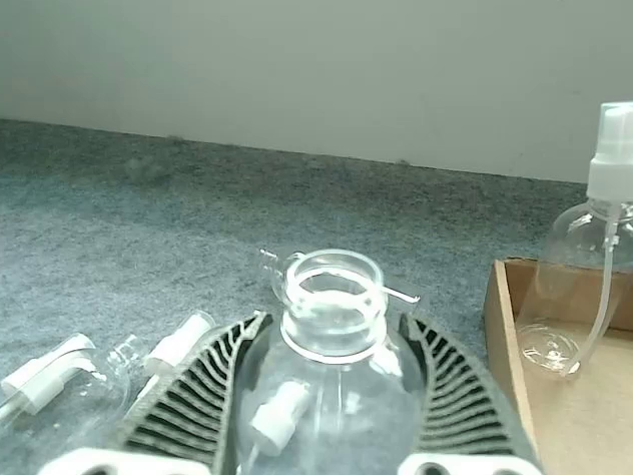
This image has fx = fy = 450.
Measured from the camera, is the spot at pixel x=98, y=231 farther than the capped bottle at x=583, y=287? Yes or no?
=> Yes.
